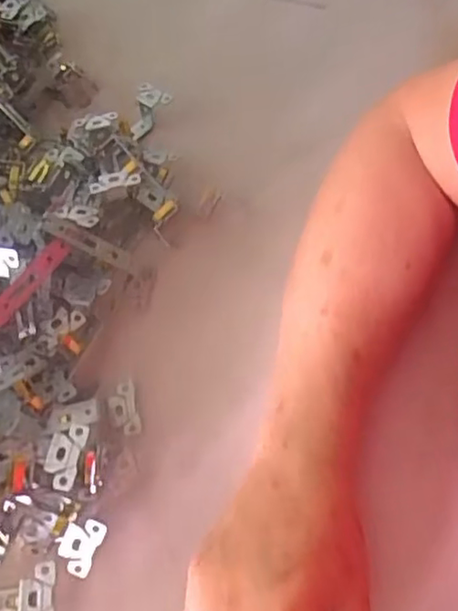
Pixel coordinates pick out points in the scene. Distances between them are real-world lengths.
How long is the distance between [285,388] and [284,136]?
22.2 cm

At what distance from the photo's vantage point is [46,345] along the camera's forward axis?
39.7cm

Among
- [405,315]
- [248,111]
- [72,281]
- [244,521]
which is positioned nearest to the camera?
[244,521]

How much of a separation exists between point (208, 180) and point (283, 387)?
6.57 inches

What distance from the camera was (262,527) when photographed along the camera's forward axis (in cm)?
32.0

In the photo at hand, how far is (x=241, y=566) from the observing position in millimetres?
310

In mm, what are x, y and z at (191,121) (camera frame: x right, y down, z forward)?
(-31, -153, 491)

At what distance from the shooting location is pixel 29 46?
47.8 cm

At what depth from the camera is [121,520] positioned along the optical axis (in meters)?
0.371

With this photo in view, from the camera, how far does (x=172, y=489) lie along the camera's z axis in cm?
38.1

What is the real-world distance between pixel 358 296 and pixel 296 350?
48 mm

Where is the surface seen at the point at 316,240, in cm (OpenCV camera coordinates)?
(5.5, -4.2, 38.0)

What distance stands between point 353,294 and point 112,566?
0.672ft

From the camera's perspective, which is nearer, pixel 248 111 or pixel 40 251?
pixel 40 251

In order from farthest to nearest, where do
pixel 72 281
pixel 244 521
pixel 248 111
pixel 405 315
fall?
1. pixel 248 111
2. pixel 72 281
3. pixel 405 315
4. pixel 244 521

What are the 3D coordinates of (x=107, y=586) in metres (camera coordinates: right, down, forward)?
(-0.067, 0.154, 0.364)

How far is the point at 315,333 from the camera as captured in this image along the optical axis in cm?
36.1

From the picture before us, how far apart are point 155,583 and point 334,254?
21.3 cm

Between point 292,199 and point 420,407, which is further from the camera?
point 292,199

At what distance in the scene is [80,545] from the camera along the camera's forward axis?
0.347 m

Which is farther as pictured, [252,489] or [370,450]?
[370,450]

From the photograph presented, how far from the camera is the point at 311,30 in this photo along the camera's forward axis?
0.525 metres

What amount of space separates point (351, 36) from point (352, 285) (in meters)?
0.296
